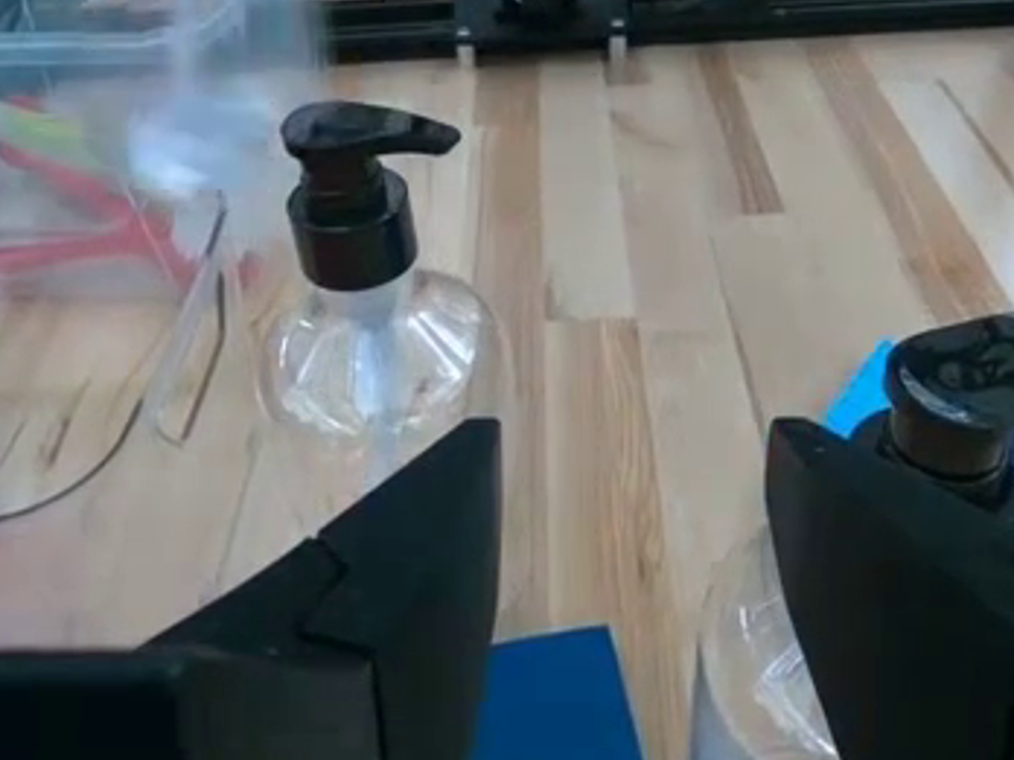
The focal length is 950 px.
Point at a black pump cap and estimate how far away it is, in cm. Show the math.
Location: (351, 205)
Edge pixels: (371, 106), (371, 286)
Size in pixels = 286 − 106 = 180 px
Physical size ≈ 4.6 cm
Distance from the camera = focal length × physical size / size in pixels = 950 × 4.6 / 180 = 24.3 cm
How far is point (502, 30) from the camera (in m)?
0.639
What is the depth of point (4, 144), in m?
0.417
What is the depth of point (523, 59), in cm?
64.6
